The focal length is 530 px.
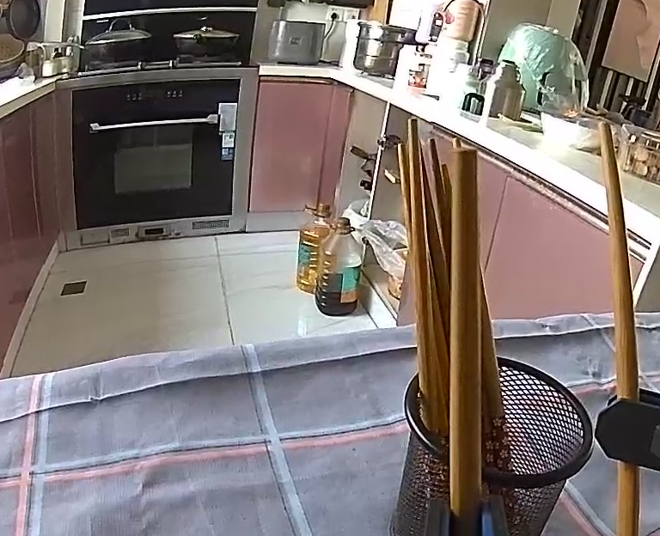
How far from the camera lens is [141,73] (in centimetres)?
211.4

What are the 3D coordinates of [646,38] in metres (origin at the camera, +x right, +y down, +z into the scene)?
(2.133, -1.830, 3.130)

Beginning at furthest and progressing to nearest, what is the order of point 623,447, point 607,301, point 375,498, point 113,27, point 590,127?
1. point 113,27
2. point 590,127
3. point 607,301
4. point 375,498
5. point 623,447

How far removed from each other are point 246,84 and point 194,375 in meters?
2.101

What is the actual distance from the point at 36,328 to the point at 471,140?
1.608m

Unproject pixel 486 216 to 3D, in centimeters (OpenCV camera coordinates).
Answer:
(33.8, -11.8, 112.7)

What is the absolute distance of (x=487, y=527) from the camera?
96 millimetres

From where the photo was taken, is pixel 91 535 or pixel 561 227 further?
pixel 561 227

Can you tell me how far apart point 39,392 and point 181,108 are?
6.854 feet

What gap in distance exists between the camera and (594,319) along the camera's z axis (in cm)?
49.6

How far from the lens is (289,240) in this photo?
2.525 meters

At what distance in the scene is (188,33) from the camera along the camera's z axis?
7.487 feet

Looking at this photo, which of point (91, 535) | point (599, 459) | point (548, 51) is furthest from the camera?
point (548, 51)

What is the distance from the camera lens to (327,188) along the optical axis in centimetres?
248.8

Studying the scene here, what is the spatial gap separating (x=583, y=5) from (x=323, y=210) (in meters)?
2.524

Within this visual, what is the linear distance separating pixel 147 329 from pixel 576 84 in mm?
1671

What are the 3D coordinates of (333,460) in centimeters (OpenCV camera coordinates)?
(-0.1, 12.0, 31.9)

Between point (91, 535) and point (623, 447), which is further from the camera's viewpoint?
point (91, 535)

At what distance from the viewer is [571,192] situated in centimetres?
83.5

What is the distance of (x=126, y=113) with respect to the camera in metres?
2.167

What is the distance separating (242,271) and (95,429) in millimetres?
1909

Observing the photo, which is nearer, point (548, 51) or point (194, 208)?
point (548, 51)

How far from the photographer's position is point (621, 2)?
9.773ft
